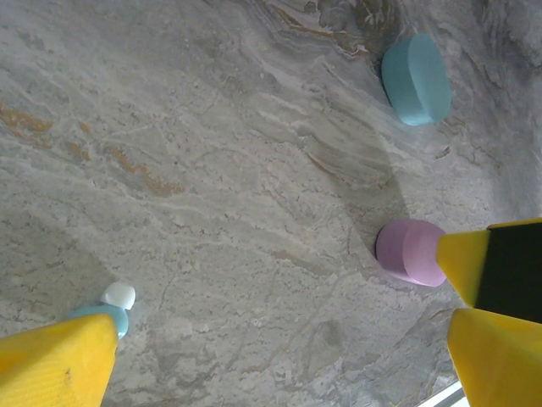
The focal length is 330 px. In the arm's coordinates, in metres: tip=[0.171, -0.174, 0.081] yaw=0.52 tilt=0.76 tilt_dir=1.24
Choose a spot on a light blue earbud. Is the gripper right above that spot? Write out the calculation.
Light blue earbud: pixel (114, 307)
Spot straight below the gripper: (188, 284)
Gap right in the picture ≈ -0.033 m
Gap up in the picture ≈ -0.003 m
Picture right, in the arm's axes = (cos(yaw), sin(yaw)) = (cos(0.52), sin(0.52)) = (0.868, 0.497)
Picture up, in the arm's axes = (-sin(yaw), cos(yaw)) = (-0.497, 0.868)
Move = gap right * picture right + gap up * picture up = -0.033 * (0.868, 0.497) + (-0.003) * (-0.497, 0.868) = (-0.027, -0.019) m
Goal = tip + move = (0.171, -0.174) + (-0.027, -0.019) = (0.144, -0.193) m
Distance to move = sqrt((-0.027)^2 + (-0.019)^2) = 0.033 m
Lined up (within 0.02 m)? 0.033 >= 0.02, so no
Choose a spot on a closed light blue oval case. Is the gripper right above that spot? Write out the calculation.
Closed light blue oval case: pixel (415, 78)
Spot straight below the gripper: (188, 284)
Gap right in the picture ≈ 0.135 m
Gap up in the picture ≈ 0.116 m
Picture right, in the arm's axes = (cos(yaw), sin(yaw)) = (cos(0.52), sin(0.52)) = (0.868, 0.497)
Picture up, in the arm's axes = (-sin(yaw), cos(yaw)) = (-0.497, 0.868)
Move = gap right * picture right + gap up * picture up = 0.135 * (0.868, 0.497) + 0.116 * (-0.497, 0.868) = (0.060, 0.168) m
Goal = tip + move = (0.171, -0.174) + (0.060, 0.168) = (0.231, -0.006) m
Distance to move = sqrt(0.060^2 + 0.168^2) = 0.178 m
Lined up (within 0.02 m)? 0.178 >= 0.02, so no
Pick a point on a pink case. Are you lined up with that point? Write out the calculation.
Pink case: pixel (411, 253)
Spot straight below the gripper: (188, 284)
Gap right in the picture ≈ 0.134 m
Gap up in the picture ≈ 0.007 m
Picture right, in the arm's axes = (cos(yaw), sin(yaw)) = (cos(0.52), sin(0.52)) = (0.868, 0.497)
Picture up, in the arm's axes = (-sin(yaw), cos(yaw)) = (-0.497, 0.868)
Move = gap right * picture right + gap up * picture up = 0.134 * (0.868, 0.497) + 0.007 * (-0.497, 0.868) = (0.113, 0.073) m
Goal = tip + move = (0.171, -0.174) + (0.113, 0.073) = (0.284, -0.101) m
Distance to move = sqrt(0.113^2 + 0.073^2) = 0.135 m
Lined up (within 0.02 m)? 0.135 >= 0.02, so no
